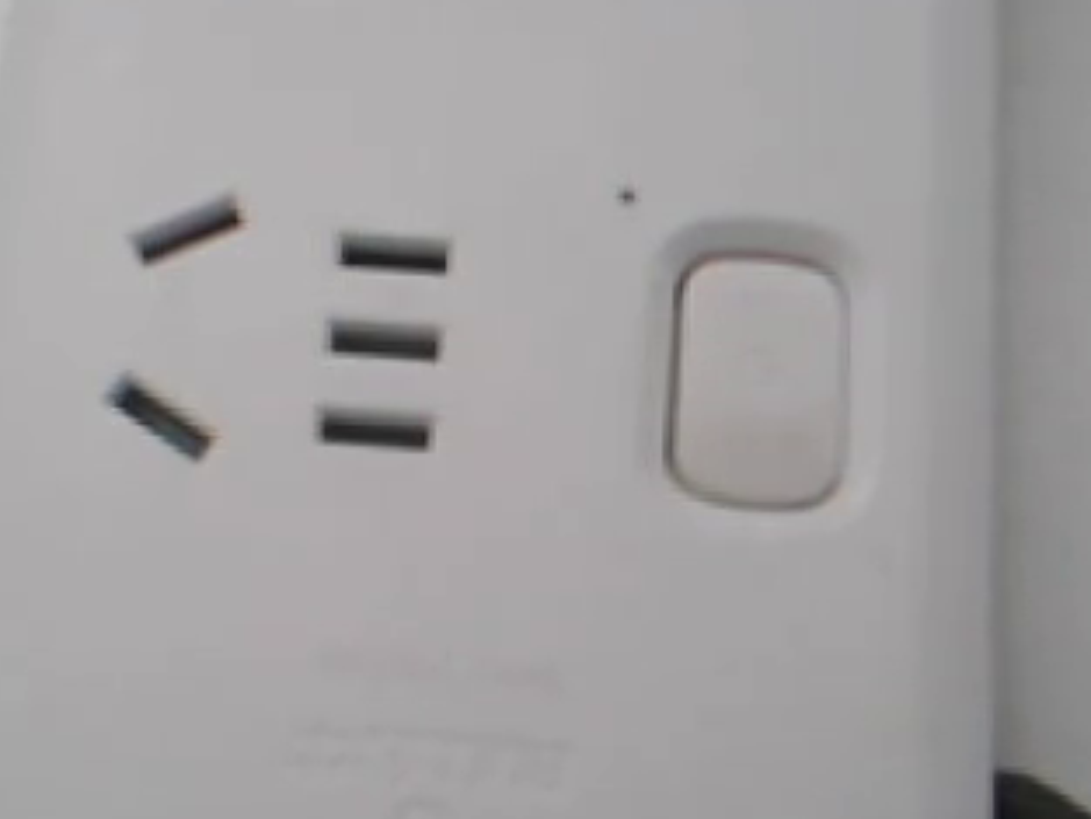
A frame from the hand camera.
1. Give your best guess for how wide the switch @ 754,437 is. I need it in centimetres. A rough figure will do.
1 cm
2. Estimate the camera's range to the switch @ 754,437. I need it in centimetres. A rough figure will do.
11 cm
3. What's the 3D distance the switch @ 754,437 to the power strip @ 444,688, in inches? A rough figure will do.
1 in
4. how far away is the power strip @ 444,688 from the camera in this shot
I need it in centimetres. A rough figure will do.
11 cm
